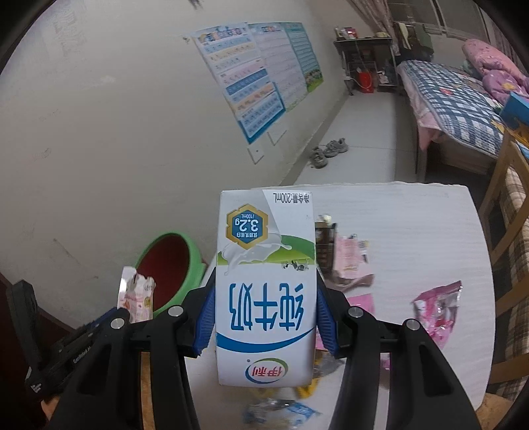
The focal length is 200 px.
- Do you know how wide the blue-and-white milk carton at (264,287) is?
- around 0.05 m
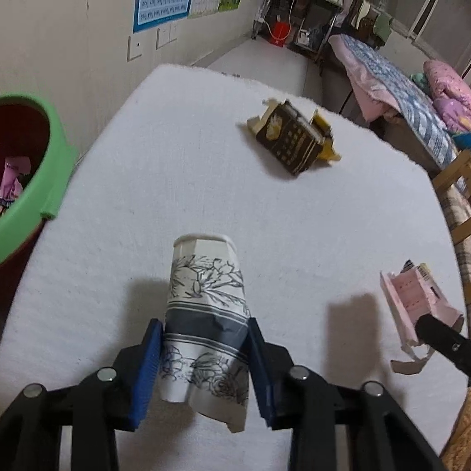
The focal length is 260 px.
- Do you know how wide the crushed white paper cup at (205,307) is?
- around 0.04 m
